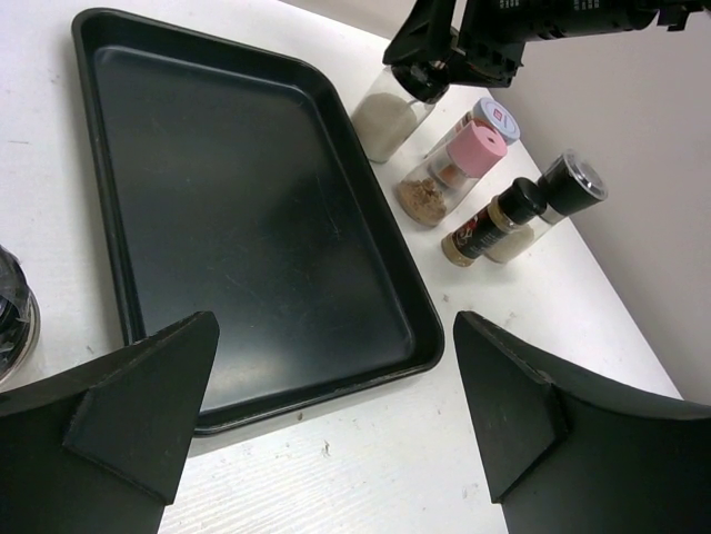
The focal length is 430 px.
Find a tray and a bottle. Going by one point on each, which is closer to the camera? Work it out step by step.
Tray: at (246, 210), depth ≈ 34.6 cm
Bottle: at (571, 186), depth ≈ 41.5 cm
Comparison: 34.6 < 41.5
Closer to the camera: tray
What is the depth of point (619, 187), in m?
0.68
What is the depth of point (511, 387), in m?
0.10
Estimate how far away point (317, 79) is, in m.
0.46
